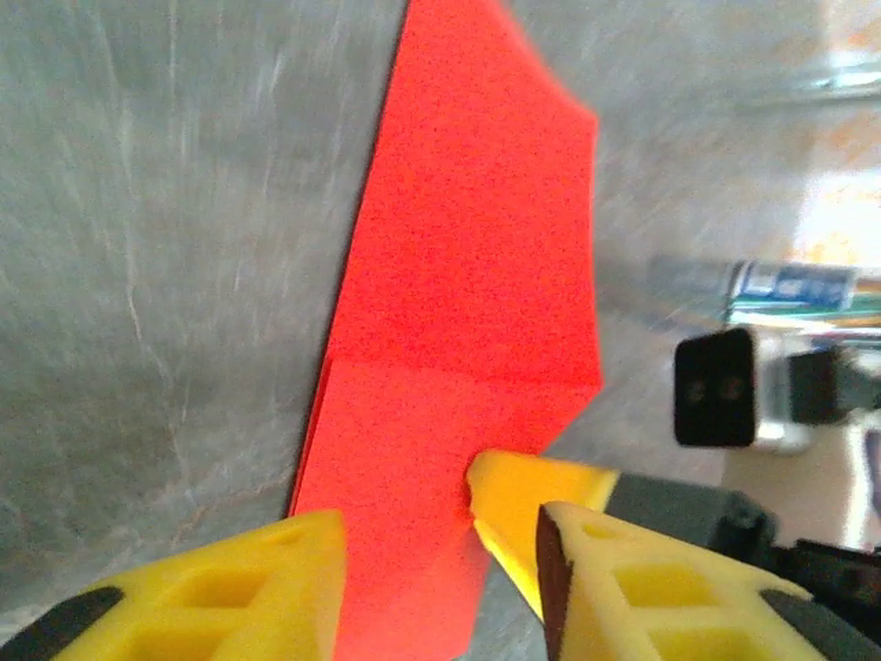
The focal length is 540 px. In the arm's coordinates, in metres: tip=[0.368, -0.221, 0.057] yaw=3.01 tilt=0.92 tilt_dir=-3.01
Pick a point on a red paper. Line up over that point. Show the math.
Red paper: pixel (463, 351)
Spot straight below the gripper: (285, 459)
Error right in the picture ≈ 0.058 m
Error up in the picture ≈ 0.013 m
Picture right, in the arm's axes = (cos(yaw), sin(yaw)) = (cos(3.01), sin(3.01)) = (-0.991, 0.131)
Picture up, in the arm's axes = (-sin(yaw), cos(yaw)) = (-0.131, -0.991)
Move = error right * picture right + error up * picture up = 0.058 * (-0.991, 0.131) + 0.013 * (-0.131, -0.991) = (-0.059, -0.005) m
Target = tip + move = (0.368, -0.221) + (-0.059, -0.005) = (0.309, -0.226) m
Length of the move = sqrt((-0.059)^2 + (-0.005)^2) = 0.059 m
Lined up to begin with (within 0.02 m)? 0.059 >= 0.02, so no
